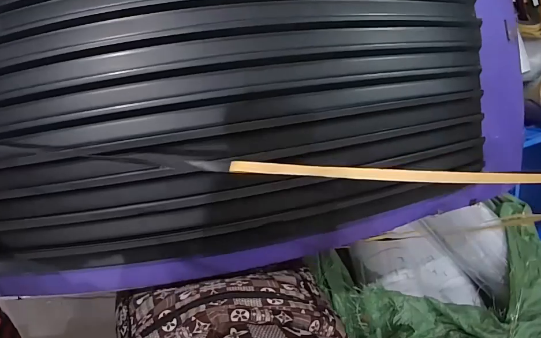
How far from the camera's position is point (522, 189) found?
1059 millimetres

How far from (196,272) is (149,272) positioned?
66mm

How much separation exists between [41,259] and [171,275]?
0.18 metres

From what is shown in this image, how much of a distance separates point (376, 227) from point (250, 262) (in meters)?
0.20

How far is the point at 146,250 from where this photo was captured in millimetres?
421

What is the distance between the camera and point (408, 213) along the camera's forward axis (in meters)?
0.53

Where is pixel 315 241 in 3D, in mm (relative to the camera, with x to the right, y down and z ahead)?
(67, 106, 510)

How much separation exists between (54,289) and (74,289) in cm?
3.1

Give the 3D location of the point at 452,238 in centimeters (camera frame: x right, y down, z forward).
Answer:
(63.1, 25.0, 109.8)

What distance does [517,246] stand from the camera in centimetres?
86.9

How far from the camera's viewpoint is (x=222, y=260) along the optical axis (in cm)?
47.5

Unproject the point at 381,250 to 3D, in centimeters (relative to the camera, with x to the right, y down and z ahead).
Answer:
(37.2, 27.4, 112.3)

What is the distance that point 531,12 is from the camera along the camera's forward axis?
44.33 inches

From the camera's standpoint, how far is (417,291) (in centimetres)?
105.4

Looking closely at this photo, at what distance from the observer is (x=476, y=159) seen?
54.3 centimetres

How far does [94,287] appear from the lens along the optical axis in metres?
0.43
